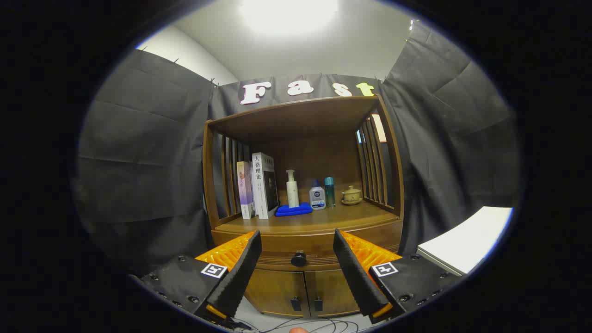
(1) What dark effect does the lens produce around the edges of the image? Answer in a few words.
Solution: A black circular border
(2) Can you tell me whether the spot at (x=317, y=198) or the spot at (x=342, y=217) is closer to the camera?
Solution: The spot at (x=342, y=217).
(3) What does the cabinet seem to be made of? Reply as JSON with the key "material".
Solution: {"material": "wood"}
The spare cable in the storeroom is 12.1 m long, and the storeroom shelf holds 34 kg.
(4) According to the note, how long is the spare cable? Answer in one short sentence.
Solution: The spare cable is 12.1 m long.
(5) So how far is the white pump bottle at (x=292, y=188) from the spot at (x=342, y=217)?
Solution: Approximately 25cm.
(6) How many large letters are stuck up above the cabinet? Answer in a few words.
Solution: Four letters
